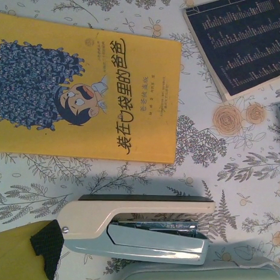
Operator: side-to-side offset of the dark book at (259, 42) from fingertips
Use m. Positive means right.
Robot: 0.115
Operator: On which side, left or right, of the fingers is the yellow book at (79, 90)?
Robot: left
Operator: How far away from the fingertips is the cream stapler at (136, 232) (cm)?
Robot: 14.1
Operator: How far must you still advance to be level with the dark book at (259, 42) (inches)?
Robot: 10.6
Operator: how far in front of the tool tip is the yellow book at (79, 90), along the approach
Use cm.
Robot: 18.0
